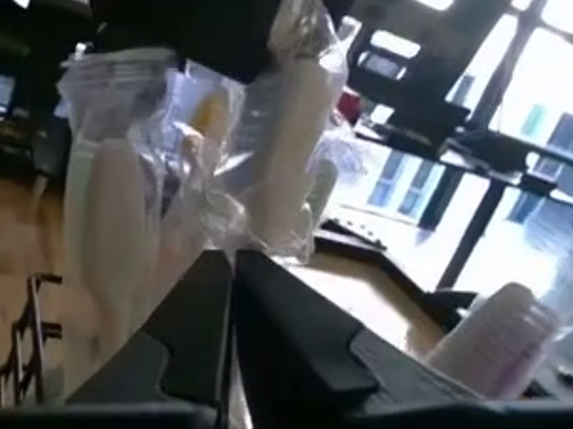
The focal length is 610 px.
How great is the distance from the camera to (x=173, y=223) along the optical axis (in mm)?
127

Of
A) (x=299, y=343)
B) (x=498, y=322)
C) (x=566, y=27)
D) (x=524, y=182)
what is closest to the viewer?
(x=299, y=343)

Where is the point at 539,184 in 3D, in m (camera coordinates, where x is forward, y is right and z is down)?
(2.993, 1.127, -0.147)

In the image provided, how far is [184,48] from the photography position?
0.137 meters

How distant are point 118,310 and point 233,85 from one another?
0.179ft

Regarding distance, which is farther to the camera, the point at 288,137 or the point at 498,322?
the point at 498,322

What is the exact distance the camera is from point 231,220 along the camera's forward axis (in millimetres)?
126

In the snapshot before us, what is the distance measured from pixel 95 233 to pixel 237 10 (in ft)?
0.193

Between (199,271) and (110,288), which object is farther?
(110,288)

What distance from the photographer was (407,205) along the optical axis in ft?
12.691

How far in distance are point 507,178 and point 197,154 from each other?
2977 mm

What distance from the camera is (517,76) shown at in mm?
4089

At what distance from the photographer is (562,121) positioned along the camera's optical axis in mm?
4290

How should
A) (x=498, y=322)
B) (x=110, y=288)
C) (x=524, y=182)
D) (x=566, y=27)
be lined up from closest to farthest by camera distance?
(x=110, y=288)
(x=498, y=322)
(x=524, y=182)
(x=566, y=27)

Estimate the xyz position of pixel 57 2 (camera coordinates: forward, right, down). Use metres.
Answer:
(0.827, -0.332, -0.309)

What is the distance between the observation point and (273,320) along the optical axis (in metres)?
0.079

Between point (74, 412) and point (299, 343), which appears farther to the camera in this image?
point (299, 343)

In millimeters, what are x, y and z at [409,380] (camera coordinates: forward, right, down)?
(65, 12, 16)

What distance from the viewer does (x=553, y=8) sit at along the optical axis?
395.5cm

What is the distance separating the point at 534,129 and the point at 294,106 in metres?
4.479

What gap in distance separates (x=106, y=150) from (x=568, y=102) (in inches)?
179.56

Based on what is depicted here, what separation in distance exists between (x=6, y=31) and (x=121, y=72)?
834mm

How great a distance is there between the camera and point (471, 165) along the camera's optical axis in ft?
9.154
